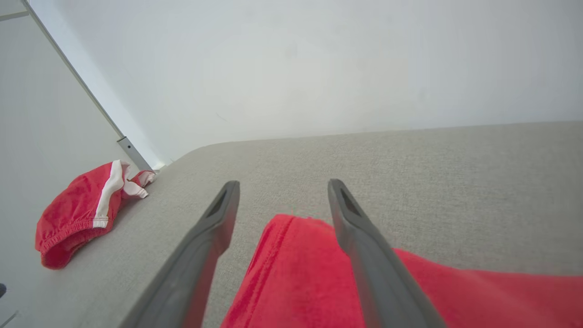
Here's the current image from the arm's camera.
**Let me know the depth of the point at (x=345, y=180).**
Roughly 26.8cm.

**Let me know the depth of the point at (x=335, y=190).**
Roughly 10.1cm.

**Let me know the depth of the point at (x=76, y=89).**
Roughly 82.7cm.

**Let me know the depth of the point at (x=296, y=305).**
Roughly 13.7cm.

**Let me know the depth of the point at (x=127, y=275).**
Roughly 27.4cm.

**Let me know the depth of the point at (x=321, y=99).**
Roughly 53.5cm.

